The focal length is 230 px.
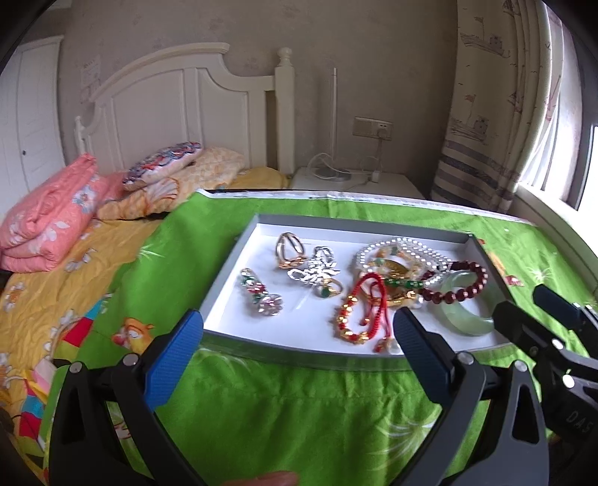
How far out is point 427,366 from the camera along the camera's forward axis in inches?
2.82

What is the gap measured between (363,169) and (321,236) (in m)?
0.841

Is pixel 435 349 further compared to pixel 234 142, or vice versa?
pixel 234 142

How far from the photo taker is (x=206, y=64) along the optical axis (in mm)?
737

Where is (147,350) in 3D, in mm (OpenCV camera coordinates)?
(-58, 40, 68)

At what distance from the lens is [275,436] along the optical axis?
0.113m

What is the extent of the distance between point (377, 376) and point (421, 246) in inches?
6.52

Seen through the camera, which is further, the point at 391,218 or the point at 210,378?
the point at 391,218

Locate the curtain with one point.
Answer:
[496, 112]

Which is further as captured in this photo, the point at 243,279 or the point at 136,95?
the point at 136,95

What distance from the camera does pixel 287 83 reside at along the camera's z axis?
2.546 ft

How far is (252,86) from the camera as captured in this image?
0.802 meters

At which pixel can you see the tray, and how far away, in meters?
(299,353), 0.147 meters

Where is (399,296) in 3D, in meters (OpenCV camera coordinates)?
(0.094, 0.047, 0.197)

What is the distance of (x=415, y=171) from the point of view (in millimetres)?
967

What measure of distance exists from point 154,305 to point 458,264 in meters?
0.319

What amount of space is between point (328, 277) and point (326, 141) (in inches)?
34.59

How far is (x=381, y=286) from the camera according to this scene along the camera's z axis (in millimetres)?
202

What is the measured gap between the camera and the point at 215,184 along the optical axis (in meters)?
0.772
